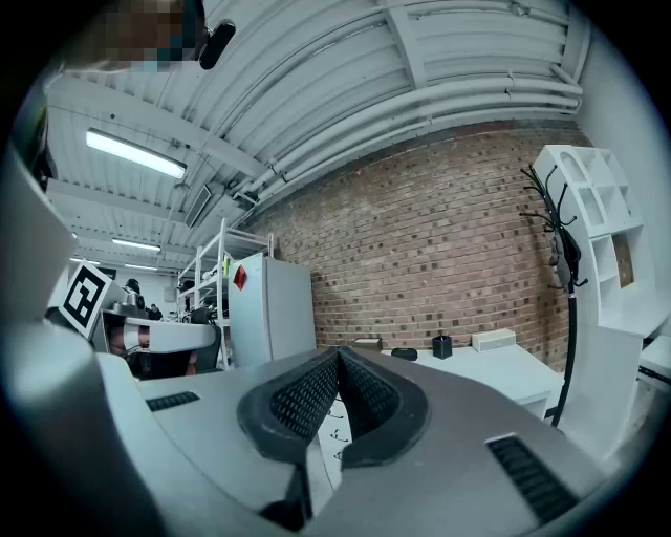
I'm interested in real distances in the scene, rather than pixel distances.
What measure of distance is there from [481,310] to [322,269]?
4.352 ft

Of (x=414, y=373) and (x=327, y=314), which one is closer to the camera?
(x=414, y=373)

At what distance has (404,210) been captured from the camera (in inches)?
46.26

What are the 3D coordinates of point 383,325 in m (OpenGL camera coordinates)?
(0.340, -0.434, -1.152)

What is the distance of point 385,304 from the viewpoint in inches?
45.92

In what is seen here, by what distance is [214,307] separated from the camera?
148.9 cm

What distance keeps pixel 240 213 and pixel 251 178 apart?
651mm

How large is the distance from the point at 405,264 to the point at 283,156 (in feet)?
6.14

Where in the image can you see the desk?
(493,372)

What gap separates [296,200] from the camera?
1.81 m

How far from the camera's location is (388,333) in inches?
44.27

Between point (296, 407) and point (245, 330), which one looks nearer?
point (296, 407)

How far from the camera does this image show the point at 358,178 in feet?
4.66

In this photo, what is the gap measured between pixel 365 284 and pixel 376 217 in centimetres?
57.5

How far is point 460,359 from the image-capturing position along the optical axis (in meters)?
0.69

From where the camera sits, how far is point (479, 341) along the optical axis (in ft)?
2.29

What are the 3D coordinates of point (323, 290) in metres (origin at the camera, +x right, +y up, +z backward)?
(-0.145, -0.194, -1.456)

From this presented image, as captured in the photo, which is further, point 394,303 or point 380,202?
point 380,202
